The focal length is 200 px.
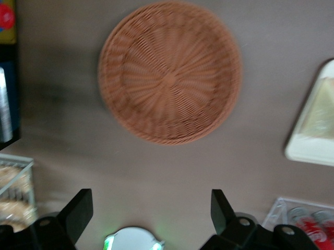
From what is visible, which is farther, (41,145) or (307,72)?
(41,145)

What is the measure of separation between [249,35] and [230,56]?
84 mm

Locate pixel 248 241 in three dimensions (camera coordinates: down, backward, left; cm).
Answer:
(5.2, -9.2, -3.7)

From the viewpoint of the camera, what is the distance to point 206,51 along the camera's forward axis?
0.431 m

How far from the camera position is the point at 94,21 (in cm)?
42.6

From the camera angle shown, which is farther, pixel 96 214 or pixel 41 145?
pixel 96 214

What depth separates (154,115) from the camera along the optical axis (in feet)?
1.631

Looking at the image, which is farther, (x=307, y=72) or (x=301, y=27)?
(x=307, y=72)

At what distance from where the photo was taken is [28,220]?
2.035ft

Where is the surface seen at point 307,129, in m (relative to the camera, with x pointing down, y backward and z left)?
(0.003, -0.507, -0.351)

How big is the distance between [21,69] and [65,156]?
0.794ft

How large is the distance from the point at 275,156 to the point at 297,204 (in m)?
0.197

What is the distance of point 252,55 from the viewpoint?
0.448 metres

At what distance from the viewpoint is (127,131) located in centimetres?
53.0

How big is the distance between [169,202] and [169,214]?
0.051 meters

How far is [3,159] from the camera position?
21.99 inches

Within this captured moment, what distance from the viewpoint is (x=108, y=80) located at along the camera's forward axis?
43.2cm
